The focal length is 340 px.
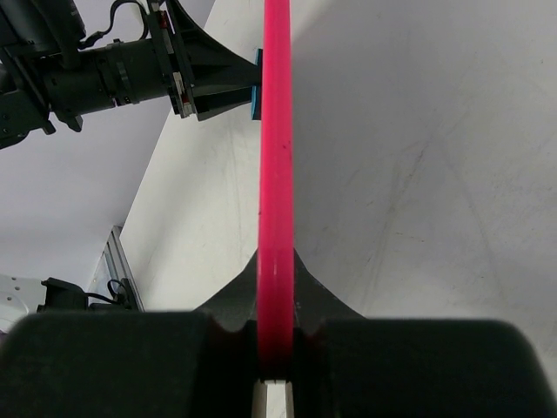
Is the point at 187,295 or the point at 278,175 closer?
the point at 278,175

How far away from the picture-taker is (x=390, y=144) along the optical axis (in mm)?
272

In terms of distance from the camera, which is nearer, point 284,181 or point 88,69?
point 284,181

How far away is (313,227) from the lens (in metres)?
0.31

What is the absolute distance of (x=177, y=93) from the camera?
1.123 feet

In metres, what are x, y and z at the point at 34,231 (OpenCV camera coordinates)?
(-0.528, 0.038, 0.723)

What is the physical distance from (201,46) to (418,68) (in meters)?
0.20

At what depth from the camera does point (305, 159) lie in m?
0.34

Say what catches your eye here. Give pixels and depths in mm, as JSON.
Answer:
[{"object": "blue eraser", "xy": [256, 87], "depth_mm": 360}]

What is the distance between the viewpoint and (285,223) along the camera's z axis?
0.07 meters

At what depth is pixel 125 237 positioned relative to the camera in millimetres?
727

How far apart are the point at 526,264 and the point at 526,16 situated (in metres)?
0.16

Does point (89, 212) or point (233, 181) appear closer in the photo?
point (233, 181)

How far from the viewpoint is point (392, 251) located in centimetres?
24.7

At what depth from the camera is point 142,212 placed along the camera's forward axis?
0.68 m

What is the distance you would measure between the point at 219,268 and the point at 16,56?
0.927 ft

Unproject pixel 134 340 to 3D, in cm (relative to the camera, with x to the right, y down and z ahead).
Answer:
(-1.4, 1.2, 3.2)

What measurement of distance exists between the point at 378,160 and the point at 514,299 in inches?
5.42
